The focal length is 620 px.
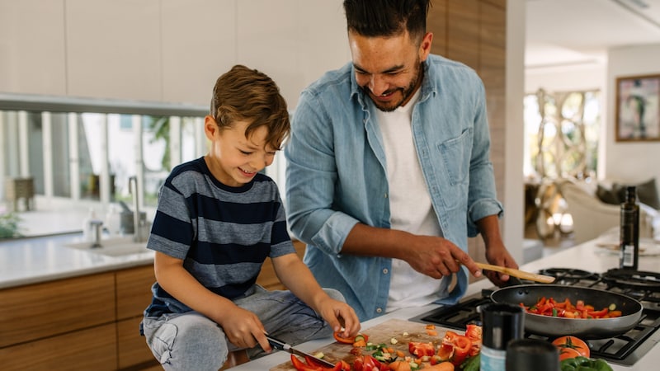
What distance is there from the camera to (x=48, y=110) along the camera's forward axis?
9.98 ft

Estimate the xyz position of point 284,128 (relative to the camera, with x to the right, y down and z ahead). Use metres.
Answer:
(-0.11, -0.13, 1.45)

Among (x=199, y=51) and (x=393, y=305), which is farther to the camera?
(x=199, y=51)

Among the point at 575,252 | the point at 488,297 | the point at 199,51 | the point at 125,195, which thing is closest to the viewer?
the point at 488,297

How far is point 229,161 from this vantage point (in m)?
1.42

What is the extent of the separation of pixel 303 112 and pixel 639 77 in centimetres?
850

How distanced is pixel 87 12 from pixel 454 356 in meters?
2.27

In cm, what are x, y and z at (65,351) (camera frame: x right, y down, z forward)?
(-105, 66, 247)

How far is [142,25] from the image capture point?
2873mm

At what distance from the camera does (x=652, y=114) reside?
8.78 meters

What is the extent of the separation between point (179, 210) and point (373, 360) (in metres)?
0.58

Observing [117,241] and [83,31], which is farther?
[117,241]

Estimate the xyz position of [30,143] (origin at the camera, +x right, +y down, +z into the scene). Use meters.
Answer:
(-1.63, -0.23, 3.38)

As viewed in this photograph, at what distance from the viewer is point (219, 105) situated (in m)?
1.44

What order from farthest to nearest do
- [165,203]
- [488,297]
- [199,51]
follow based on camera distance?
[199,51] → [488,297] → [165,203]

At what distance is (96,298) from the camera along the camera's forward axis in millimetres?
2539

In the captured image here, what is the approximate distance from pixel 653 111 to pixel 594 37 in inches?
60.1

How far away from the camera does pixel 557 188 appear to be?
8805 millimetres

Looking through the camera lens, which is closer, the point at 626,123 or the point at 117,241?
the point at 117,241

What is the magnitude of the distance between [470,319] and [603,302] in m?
0.31

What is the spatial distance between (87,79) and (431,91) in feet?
5.41

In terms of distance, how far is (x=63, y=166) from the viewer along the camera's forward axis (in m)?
3.56

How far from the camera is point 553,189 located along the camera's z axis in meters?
8.84
